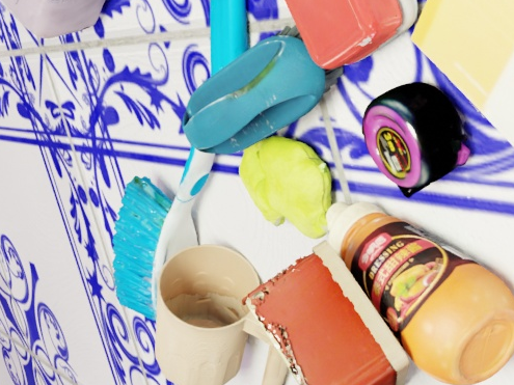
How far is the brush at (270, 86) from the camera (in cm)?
62.4
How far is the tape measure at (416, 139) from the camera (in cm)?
52.9
